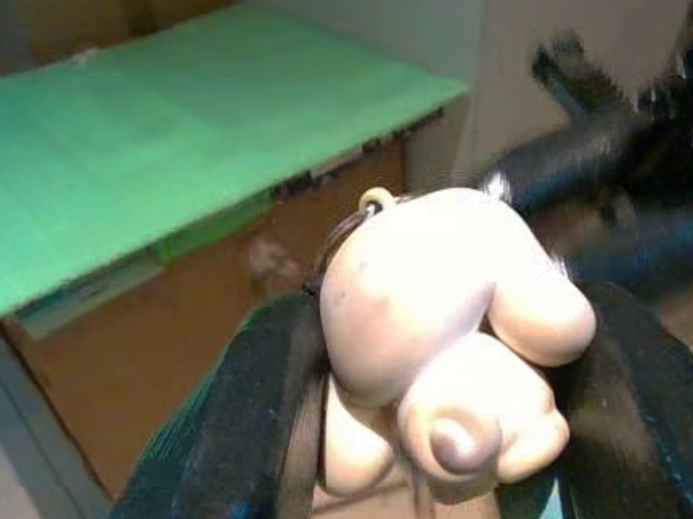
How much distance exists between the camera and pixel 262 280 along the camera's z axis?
0.795m

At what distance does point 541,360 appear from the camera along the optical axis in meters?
0.082

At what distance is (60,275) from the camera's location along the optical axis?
53.2 cm

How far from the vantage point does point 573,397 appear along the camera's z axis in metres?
0.084

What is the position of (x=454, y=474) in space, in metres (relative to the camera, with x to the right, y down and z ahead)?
(0.013, 0.026, 0.080)

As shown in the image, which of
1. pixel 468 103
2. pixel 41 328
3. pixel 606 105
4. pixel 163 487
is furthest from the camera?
pixel 468 103

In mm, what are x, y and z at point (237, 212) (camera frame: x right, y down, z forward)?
(-102, -44, 626)

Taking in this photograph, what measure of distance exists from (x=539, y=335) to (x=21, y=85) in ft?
2.974

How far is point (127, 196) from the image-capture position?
2.041 feet

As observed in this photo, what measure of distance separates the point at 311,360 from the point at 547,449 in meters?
0.032

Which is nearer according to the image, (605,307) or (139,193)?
(605,307)

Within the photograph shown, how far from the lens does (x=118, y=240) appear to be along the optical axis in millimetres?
565

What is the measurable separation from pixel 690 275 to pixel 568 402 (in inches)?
1.87

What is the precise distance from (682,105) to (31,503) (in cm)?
107.9

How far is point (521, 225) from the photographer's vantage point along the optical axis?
0.279 feet

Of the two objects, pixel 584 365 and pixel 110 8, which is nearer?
pixel 584 365

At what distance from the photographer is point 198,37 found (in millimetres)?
911

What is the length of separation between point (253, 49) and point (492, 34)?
0.323m

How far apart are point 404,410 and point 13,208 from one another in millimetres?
626

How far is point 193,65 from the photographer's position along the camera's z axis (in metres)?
0.846

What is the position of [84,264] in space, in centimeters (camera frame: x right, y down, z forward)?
(-21.0, 0.4, 54.1)

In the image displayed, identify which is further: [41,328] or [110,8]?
[110,8]

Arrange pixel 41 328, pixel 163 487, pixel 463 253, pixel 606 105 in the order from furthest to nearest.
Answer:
pixel 41 328, pixel 606 105, pixel 463 253, pixel 163 487
